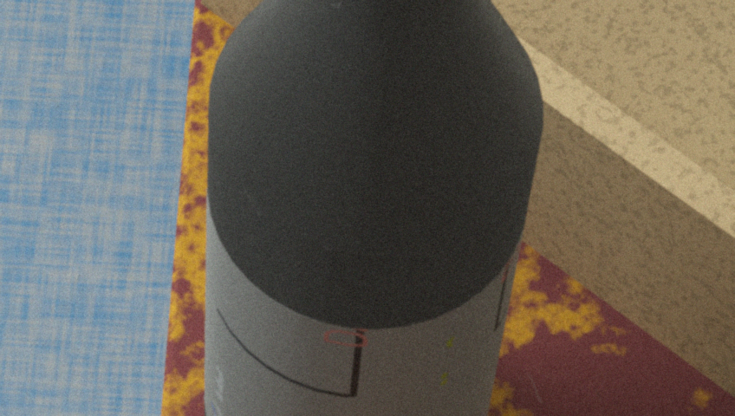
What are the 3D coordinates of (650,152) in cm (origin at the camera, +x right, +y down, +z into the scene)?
(7.6, -1.5, 80.8)

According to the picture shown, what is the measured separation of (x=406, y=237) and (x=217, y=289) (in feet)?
0.258

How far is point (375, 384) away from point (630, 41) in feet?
0.755

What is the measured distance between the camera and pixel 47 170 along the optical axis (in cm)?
184.1

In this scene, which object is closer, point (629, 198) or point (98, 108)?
point (629, 198)

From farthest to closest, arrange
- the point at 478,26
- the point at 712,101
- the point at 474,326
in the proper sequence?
the point at 712,101
the point at 474,326
the point at 478,26

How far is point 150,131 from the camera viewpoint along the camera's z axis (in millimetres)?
1859

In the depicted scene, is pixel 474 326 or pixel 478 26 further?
pixel 474 326

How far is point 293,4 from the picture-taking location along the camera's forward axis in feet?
2.108

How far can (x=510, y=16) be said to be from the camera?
36.01 inches

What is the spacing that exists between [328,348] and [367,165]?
7.0 centimetres

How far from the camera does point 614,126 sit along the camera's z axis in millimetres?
812

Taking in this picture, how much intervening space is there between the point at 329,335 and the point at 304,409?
4.2 cm

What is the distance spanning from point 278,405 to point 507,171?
106 mm

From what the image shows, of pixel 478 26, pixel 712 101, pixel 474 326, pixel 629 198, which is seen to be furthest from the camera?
pixel 712 101

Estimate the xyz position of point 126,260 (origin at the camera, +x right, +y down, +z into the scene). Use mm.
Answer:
(-145, 32, 1813)

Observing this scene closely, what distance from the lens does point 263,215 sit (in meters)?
0.666

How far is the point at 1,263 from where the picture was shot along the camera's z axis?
71.14 inches

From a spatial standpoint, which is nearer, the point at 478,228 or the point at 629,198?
the point at 478,228

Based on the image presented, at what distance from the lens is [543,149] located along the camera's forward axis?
83.3 cm

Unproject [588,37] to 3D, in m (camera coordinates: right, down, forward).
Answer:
(0.067, -0.052, 0.912)

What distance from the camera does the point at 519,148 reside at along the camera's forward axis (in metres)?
0.667

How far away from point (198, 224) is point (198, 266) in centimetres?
1.4
